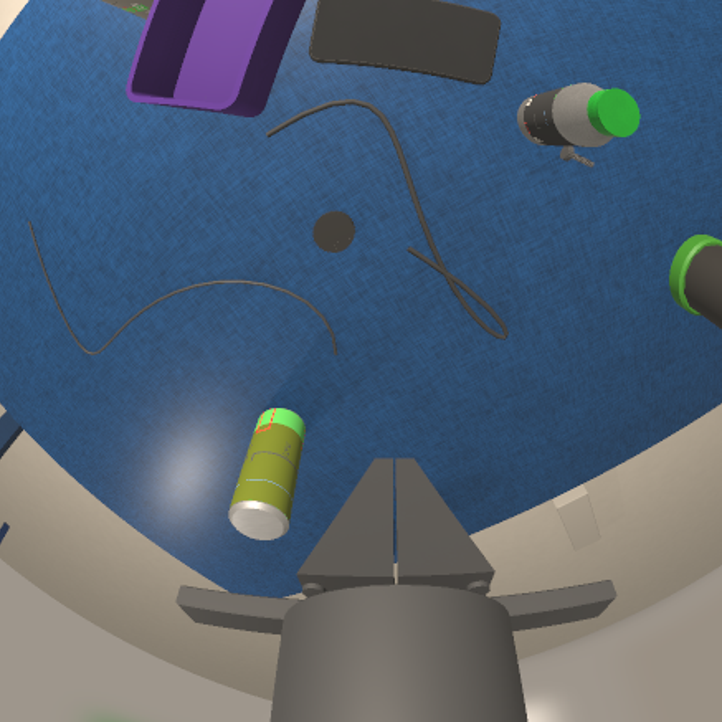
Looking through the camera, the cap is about 289 mm away.
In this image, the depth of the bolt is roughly 257 mm.
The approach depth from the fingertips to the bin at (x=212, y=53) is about 224 mm.
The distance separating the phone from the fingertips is 300 mm.
